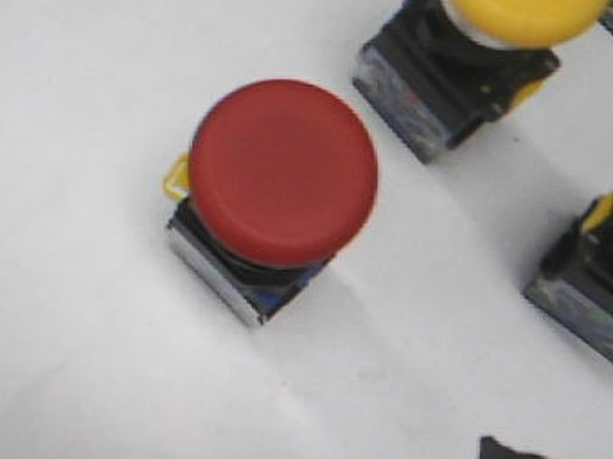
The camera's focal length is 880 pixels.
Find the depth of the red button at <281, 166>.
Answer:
approximately 17.4 cm
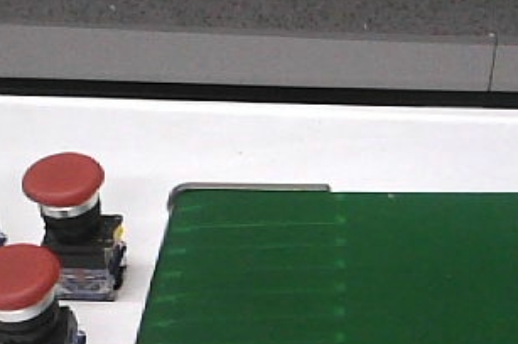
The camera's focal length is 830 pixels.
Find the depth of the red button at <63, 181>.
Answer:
approximately 40.1 cm
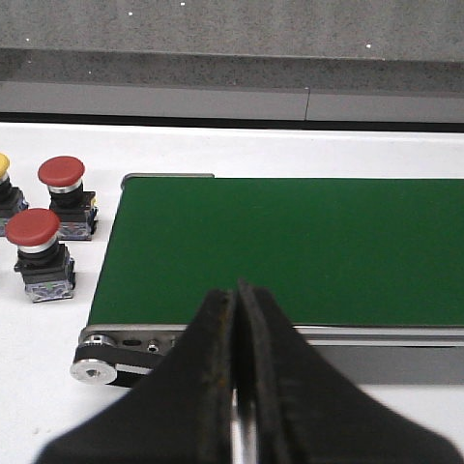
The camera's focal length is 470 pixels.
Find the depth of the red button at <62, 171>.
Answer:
approximately 40.2 cm
